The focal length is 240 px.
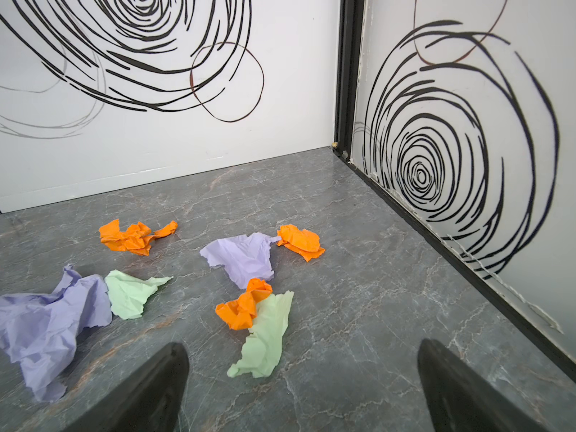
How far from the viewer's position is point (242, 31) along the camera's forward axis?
38.8cm

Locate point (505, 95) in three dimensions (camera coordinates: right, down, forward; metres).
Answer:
(0.207, -0.107, 0.218)

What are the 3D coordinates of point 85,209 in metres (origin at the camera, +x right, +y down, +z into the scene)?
(-0.305, -0.009, 0.383)

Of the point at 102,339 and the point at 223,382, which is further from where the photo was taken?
the point at 102,339

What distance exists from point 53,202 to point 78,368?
0.356 metres

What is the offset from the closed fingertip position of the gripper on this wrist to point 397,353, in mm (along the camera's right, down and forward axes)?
(83, 51, 91)

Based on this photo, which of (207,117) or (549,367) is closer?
(549,367)

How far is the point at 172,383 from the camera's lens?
0.287 ft

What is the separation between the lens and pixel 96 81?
37.7 cm

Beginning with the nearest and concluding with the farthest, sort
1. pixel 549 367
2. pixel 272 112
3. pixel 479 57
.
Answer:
pixel 549 367 → pixel 479 57 → pixel 272 112

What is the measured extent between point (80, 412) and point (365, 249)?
271 mm

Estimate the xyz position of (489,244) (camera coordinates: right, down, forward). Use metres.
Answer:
(0.232, 0.031, 0.265)

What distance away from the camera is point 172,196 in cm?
39.1

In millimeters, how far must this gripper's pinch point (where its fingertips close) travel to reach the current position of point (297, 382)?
108

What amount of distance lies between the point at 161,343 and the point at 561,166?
1.201 ft

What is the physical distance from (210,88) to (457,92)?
36.6 cm

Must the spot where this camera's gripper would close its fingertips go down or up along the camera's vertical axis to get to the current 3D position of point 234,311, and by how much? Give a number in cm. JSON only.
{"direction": "down", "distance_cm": 2.6}

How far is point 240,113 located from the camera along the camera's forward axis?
0.451 meters

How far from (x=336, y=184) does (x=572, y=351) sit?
0.987ft

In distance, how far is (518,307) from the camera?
0.811 feet

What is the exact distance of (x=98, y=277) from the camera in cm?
24.4

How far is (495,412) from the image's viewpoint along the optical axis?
0.057 metres

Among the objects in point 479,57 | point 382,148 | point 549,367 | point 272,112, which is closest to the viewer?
point 549,367

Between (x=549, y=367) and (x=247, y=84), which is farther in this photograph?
(x=247, y=84)

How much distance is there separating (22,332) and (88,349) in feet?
0.151

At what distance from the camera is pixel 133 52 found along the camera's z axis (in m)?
0.371

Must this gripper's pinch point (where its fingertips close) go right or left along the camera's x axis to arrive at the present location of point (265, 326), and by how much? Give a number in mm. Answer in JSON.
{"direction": "left", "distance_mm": 22}
